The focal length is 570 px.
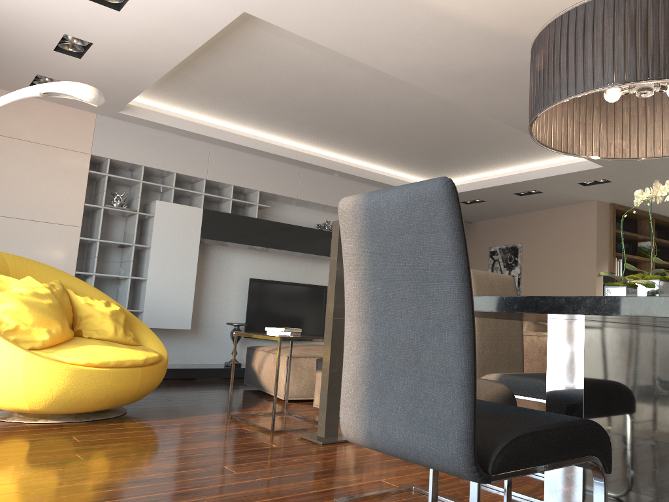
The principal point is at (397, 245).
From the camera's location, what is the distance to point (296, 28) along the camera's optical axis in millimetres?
3656

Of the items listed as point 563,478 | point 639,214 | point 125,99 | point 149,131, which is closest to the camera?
point 563,478

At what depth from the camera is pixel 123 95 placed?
16.4ft

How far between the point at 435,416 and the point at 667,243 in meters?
8.52

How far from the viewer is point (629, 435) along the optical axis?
172 cm

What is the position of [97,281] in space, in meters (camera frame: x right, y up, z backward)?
(-3.00, -0.36, -5.73)

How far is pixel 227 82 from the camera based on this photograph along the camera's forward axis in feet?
16.5

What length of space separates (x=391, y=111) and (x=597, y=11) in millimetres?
3842

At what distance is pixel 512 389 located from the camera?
245 cm

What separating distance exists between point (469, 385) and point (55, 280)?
12.9 ft

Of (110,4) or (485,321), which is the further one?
(110,4)

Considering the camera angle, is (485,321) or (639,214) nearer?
(485,321)

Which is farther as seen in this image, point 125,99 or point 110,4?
point 125,99

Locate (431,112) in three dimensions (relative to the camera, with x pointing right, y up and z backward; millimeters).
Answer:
(323, 1265, -5463)

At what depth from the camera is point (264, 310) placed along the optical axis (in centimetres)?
681

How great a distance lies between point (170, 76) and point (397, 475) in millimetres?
3985

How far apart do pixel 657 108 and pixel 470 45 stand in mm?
2097

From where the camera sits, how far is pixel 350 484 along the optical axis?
95.4 inches

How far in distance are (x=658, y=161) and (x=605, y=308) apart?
5.40 metres

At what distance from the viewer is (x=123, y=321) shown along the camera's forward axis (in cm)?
410

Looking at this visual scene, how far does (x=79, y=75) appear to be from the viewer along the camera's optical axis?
181 inches

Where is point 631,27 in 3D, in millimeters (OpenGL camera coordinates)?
(690, 643, -1695)

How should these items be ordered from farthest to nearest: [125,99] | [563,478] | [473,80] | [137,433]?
[125,99]
[473,80]
[137,433]
[563,478]
